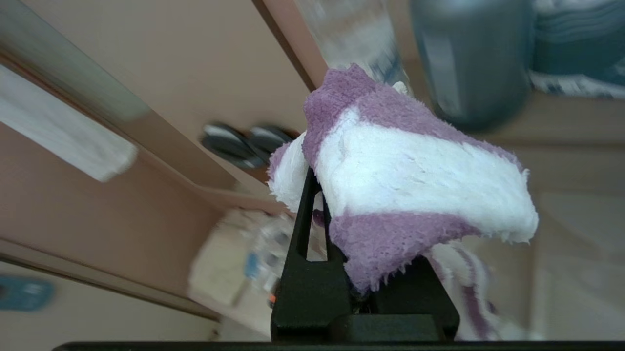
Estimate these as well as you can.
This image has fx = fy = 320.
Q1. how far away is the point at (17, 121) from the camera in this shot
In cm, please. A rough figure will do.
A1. The depth is 62 cm.

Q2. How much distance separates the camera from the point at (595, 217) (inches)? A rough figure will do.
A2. Roughly 17 in from the viewpoint.

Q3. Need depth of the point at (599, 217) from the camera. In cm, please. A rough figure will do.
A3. Looks like 43 cm.

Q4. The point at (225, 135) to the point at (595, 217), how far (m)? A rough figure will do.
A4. Around 0.61 m.

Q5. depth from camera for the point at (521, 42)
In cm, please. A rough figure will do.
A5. Roughly 20 cm.

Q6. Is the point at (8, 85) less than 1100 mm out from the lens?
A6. Yep.

